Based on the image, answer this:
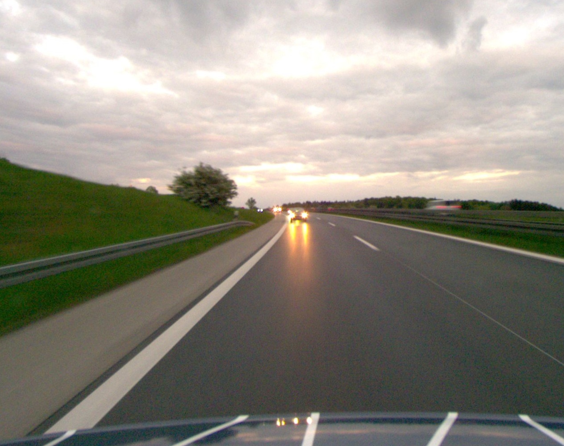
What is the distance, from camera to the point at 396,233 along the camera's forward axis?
22.0 m

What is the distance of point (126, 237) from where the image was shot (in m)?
16.9

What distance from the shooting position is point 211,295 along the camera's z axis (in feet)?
26.4

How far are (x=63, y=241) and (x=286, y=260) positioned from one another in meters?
6.91

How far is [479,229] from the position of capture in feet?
56.2

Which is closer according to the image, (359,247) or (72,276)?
(72,276)

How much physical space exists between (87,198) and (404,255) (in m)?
15.7

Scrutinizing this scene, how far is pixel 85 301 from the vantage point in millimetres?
7562

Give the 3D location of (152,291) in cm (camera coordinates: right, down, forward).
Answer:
(-255, 138, 855)

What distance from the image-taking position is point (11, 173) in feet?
61.8

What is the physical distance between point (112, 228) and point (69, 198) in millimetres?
2806

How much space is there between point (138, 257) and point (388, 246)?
9092 millimetres

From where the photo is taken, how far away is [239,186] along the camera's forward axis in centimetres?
4899

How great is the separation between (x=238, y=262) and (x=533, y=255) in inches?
344

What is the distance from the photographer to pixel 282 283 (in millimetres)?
8908

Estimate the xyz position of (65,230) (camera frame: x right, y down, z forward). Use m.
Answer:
(-7.43, 0.25, 15.00)

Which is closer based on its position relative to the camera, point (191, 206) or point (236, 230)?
point (236, 230)

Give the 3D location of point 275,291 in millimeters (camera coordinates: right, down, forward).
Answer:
(-65, 1337, 8102)

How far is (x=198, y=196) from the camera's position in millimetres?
38473

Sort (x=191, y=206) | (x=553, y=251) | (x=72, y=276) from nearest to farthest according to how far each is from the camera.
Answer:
(x=72, y=276)
(x=553, y=251)
(x=191, y=206)

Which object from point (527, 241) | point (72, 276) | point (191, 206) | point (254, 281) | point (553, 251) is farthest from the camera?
point (191, 206)

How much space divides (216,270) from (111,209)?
12118 millimetres

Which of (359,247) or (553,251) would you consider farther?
(359,247)
